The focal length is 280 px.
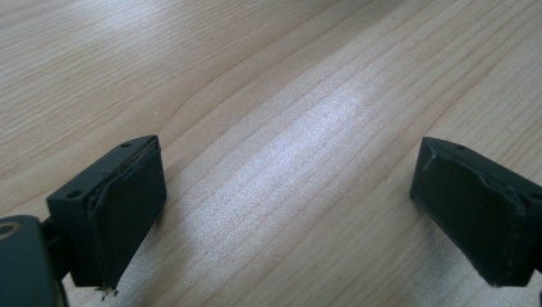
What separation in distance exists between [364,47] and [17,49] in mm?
158

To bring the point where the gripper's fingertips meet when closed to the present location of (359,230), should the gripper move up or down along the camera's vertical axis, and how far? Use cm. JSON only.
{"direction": "down", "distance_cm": 2.5}

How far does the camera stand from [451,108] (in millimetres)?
117

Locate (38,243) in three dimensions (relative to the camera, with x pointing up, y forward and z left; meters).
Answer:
(-0.017, 0.051, 0.043)

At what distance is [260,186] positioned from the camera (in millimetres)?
102

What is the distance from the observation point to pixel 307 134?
0.111 meters

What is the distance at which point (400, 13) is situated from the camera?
0.458 ft

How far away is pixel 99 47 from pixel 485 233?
15.6 centimetres

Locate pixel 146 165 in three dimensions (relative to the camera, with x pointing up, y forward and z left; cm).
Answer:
(-0.3, 7.8, 3.5)

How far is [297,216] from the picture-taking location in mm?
97

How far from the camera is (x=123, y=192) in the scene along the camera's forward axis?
0.220ft

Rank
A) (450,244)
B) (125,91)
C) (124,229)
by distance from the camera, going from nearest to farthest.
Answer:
(124,229), (450,244), (125,91)

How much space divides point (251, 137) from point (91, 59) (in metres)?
0.082

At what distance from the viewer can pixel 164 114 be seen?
113 mm

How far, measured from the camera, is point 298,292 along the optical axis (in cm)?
8.8

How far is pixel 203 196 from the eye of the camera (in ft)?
0.327

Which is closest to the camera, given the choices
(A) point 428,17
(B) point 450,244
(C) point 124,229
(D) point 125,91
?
(C) point 124,229

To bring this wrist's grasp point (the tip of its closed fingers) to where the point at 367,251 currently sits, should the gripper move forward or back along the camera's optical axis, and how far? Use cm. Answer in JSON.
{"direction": "back", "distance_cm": 1.8}

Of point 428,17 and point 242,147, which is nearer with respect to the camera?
point 242,147

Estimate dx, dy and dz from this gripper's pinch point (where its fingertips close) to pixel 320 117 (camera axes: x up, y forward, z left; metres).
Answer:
(0.017, 0.002, -0.010)

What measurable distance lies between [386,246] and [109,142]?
0.357 feet

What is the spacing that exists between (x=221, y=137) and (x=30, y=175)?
7.1 cm

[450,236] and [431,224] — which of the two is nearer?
[450,236]

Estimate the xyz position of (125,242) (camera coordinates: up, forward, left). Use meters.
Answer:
(-0.022, 0.068, 0.036)

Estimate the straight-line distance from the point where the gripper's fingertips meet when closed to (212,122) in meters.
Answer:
0.036

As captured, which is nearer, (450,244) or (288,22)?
(450,244)

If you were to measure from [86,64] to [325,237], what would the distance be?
0.407 ft
